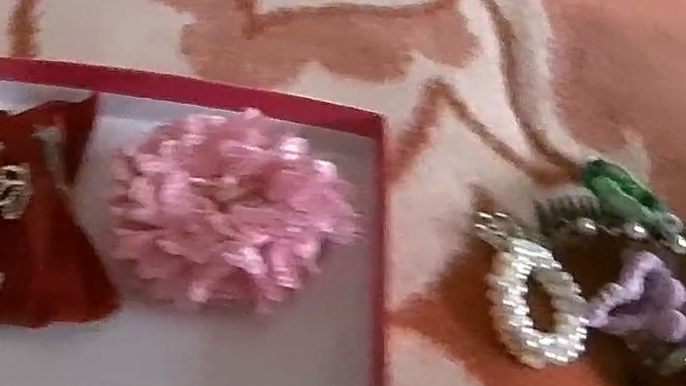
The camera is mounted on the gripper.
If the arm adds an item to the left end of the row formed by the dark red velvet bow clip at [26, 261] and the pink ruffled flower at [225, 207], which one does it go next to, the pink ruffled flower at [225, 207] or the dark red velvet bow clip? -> the dark red velvet bow clip
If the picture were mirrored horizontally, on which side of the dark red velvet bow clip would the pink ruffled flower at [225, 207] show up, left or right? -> left
